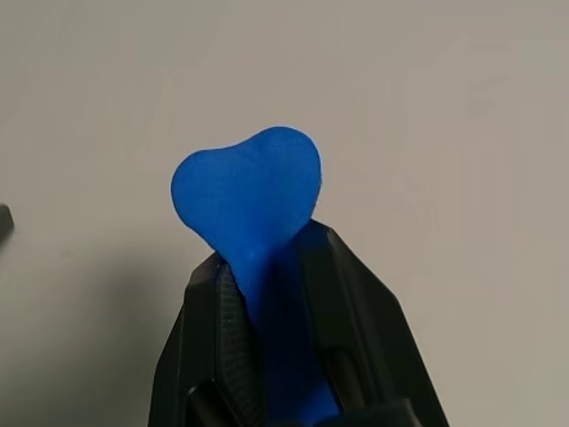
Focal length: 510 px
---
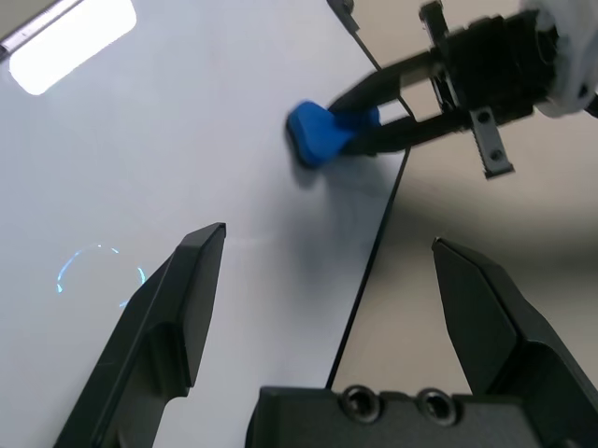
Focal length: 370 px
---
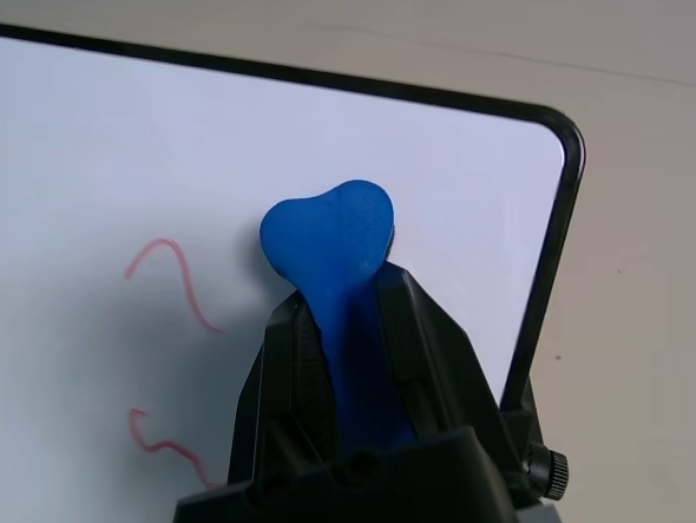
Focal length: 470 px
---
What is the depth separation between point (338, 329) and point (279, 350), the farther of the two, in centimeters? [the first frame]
Roughly 3.1 cm.
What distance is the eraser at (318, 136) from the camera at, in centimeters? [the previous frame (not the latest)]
Roughly 24.6 cm.
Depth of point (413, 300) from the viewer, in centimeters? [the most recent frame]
Roughly 10.2 cm.
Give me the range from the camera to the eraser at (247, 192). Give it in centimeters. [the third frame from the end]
Roughly 12.2 cm.
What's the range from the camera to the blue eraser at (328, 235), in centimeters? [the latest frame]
Roughly 12.7 cm.
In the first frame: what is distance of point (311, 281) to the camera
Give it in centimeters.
Roughly 10.1 cm.
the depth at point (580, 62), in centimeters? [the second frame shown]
Roughly 17.6 cm.
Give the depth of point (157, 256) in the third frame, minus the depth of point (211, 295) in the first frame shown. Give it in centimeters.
6.4 cm.
